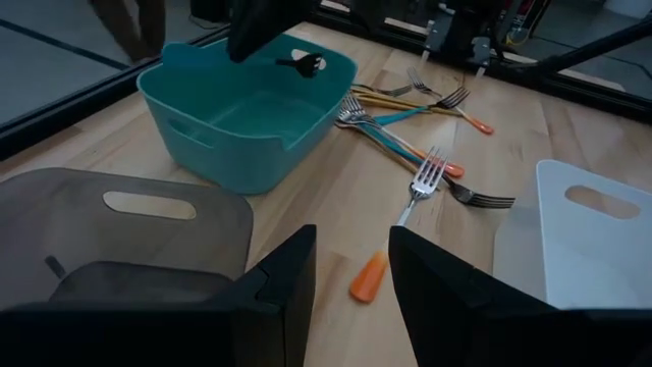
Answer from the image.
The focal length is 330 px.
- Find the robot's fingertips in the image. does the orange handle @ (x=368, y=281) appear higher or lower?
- Lower
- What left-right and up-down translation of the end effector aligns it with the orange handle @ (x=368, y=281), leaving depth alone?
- Right: 2.1 centimeters; down: 10.5 centimeters
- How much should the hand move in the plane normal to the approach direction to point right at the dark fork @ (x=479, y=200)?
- Right: 14.9 centimeters; down: 7.7 centimeters
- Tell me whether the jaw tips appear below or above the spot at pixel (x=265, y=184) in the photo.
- Below
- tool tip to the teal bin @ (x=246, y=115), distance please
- 32.6 centimeters
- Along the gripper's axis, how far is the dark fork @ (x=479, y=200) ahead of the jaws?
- 22.6 centimeters
